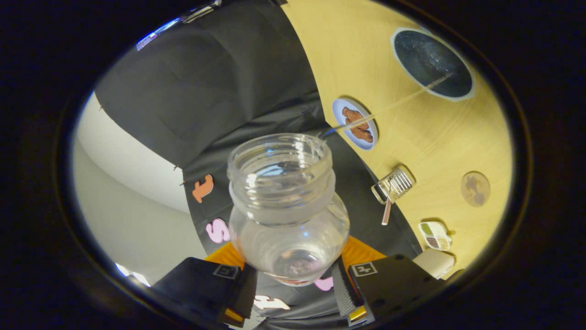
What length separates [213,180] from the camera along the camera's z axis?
1049 millimetres

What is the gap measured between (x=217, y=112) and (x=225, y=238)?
3.238 feet

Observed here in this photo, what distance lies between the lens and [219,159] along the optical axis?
1.06 metres

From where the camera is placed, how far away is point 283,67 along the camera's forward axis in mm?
691

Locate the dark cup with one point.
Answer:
(432, 64)

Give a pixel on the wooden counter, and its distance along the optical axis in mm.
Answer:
(411,137), 243 mm

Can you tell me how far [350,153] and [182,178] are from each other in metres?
1.60

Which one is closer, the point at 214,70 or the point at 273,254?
the point at 273,254

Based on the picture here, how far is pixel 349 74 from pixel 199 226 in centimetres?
142.7

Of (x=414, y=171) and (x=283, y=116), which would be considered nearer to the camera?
(x=414, y=171)

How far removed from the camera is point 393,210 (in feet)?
1.90

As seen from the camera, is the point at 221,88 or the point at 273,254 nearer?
the point at 273,254

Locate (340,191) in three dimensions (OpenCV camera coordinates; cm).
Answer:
(20.8, 11.3, 70.0)

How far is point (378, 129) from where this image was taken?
0.35 metres

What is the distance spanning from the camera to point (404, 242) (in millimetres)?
500

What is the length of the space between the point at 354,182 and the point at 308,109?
0.61 meters

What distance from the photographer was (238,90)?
29.74 inches

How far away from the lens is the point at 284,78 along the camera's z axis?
0.77 meters

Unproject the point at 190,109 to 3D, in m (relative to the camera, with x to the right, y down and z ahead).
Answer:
(-0.712, -0.467, 0.732)
